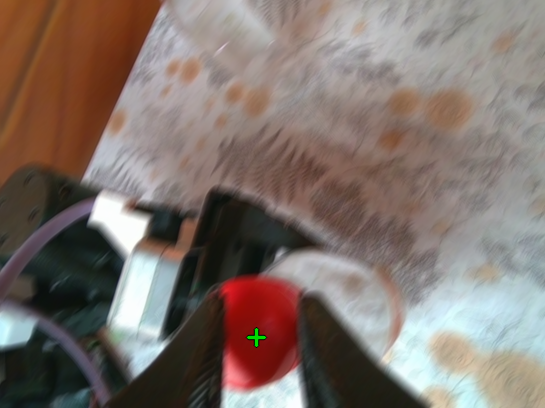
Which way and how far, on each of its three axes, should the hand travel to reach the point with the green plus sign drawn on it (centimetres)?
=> left by 0.2 centimetres; down by 0.7 centimetres; back by 0.3 centimetres
